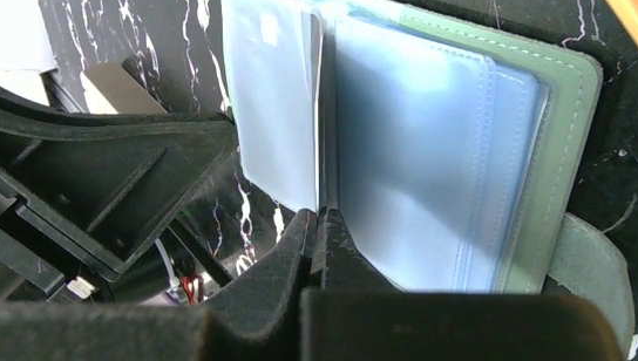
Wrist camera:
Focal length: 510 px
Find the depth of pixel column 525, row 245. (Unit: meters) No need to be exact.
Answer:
It's roughly 0.14 m from the lens.
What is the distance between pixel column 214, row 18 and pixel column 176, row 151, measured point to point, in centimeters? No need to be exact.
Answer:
About 7 cm apart.
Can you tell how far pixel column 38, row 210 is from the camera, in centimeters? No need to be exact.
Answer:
It's 21 cm away.
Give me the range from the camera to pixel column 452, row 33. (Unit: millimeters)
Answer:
Pixel column 452, row 33 sits about 134 mm away.
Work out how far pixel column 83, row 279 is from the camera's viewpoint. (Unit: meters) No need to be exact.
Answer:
Roughly 0.22 m from the viewpoint.
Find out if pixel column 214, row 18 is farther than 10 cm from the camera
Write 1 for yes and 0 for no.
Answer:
1
